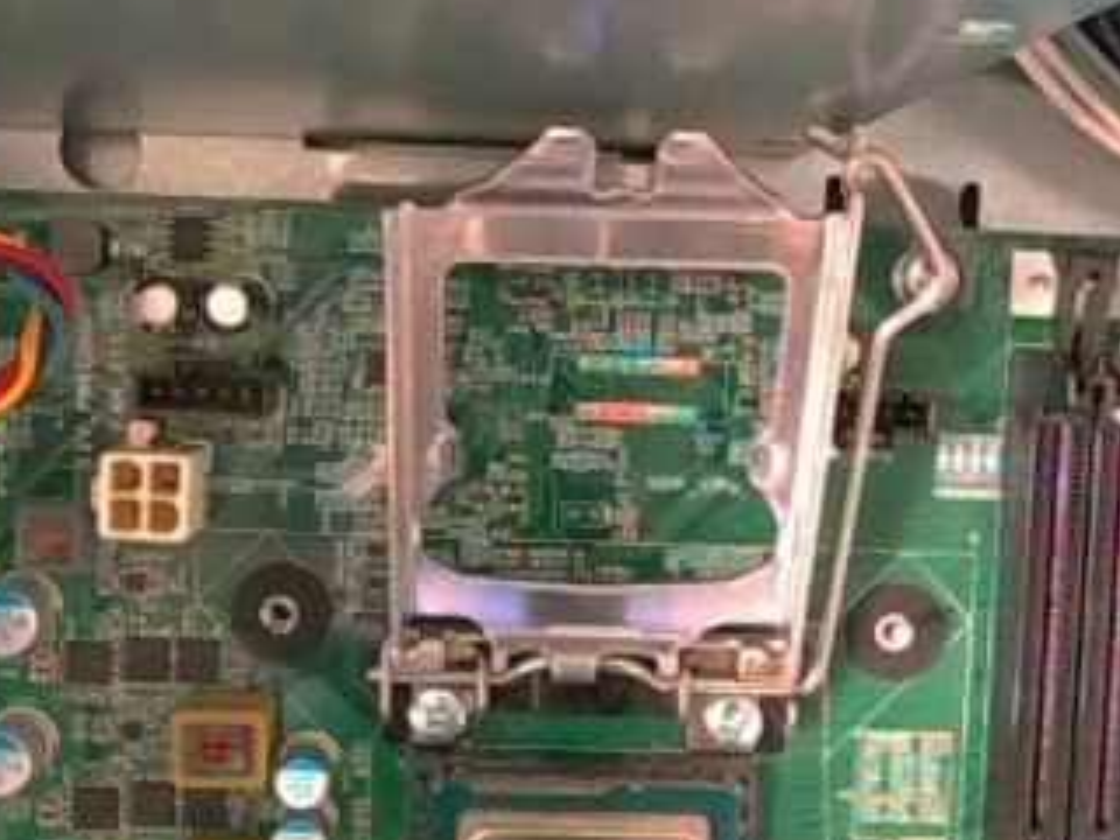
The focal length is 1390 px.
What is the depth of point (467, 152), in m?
0.17
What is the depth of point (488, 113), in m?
0.15
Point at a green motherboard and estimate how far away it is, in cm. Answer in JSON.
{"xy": [607, 386], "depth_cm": 17.0}
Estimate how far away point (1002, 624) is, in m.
0.17
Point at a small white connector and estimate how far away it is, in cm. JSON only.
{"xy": [148, 491], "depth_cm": 15.7}
